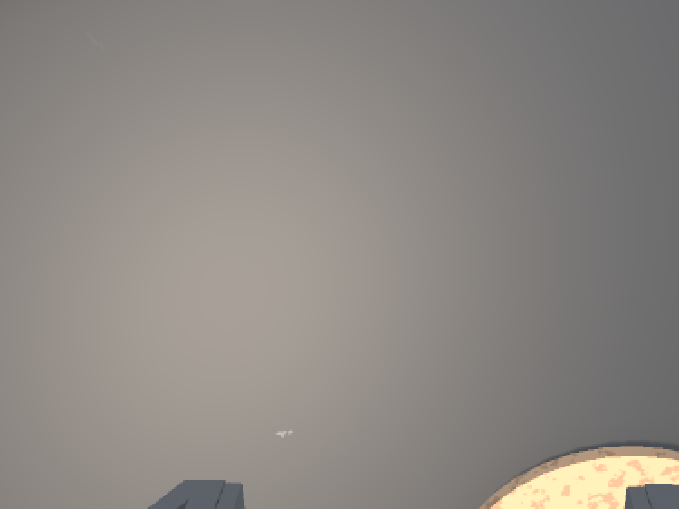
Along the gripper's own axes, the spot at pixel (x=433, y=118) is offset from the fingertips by 0.0 inches to the left, 0.5 inches up and 4.0 inches forward.
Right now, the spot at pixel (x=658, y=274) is 4.5 inches from the gripper tips.
